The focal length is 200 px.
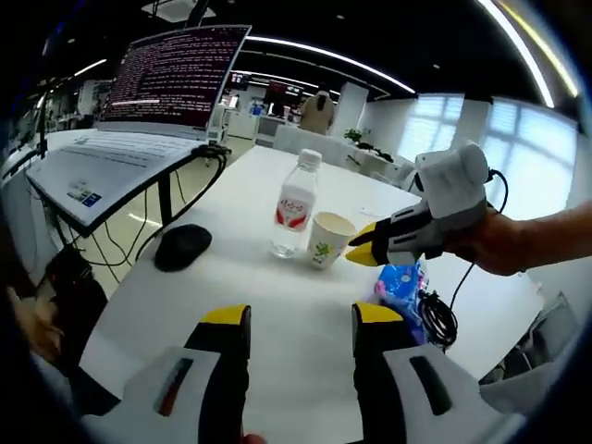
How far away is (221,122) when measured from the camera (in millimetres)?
2522

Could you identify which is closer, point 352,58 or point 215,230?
point 215,230

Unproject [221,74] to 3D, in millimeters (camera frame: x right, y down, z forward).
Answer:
(-135, -245, 240)

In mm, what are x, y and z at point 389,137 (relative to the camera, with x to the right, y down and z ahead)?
(2358, -2220, 4523)

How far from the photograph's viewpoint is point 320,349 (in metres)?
0.194

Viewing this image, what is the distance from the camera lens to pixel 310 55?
3.708 metres

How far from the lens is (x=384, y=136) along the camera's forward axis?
15.748 feet

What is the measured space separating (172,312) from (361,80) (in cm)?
607.4

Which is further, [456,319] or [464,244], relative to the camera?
[456,319]

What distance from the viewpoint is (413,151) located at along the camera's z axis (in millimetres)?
3546

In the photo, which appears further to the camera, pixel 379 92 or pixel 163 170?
pixel 379 92

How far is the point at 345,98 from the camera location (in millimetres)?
5209

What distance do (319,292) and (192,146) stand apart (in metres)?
0.288

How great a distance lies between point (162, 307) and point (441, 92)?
4.788 metres

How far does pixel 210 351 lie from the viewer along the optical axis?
60 millimetres

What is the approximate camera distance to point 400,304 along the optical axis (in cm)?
24.0

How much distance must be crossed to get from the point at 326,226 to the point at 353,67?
5.311m
